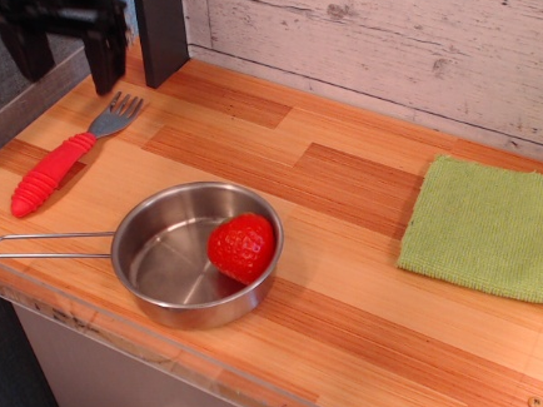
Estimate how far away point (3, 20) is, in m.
0.487
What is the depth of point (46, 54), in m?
0.529
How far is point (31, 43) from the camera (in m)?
0.510
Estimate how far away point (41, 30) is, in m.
0.495
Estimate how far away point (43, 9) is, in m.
0.469
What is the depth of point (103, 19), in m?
0.475
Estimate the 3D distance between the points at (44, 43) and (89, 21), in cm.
5.5
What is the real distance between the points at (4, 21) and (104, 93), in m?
0.075
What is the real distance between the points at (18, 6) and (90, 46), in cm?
6.2
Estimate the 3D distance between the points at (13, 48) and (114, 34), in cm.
7.7
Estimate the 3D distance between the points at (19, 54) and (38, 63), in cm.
1.9
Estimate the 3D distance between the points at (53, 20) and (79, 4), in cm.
3.2
